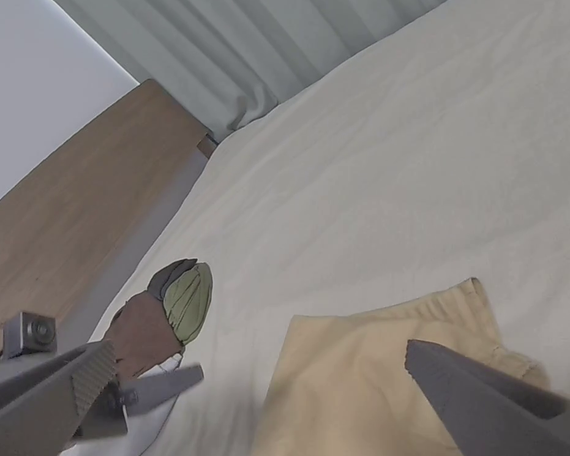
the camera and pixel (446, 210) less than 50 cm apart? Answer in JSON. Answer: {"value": true}
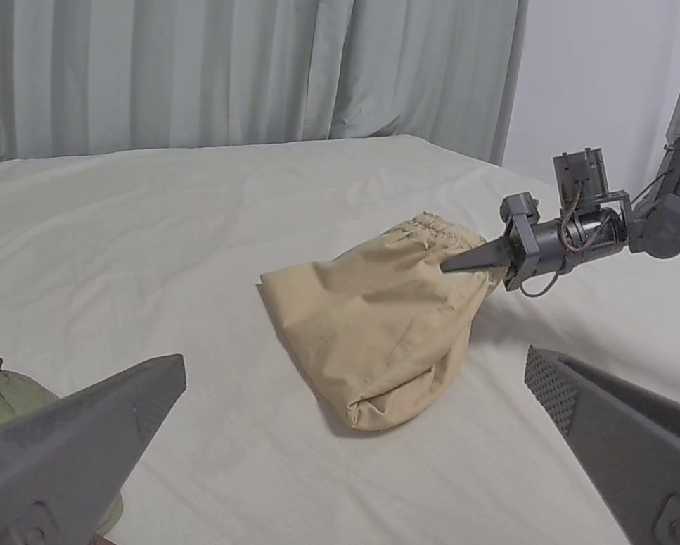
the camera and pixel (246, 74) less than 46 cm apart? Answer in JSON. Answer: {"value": false}
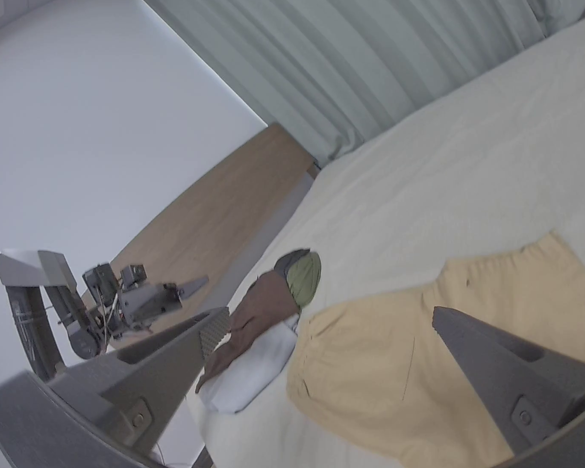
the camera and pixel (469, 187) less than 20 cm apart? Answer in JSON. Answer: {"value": false}
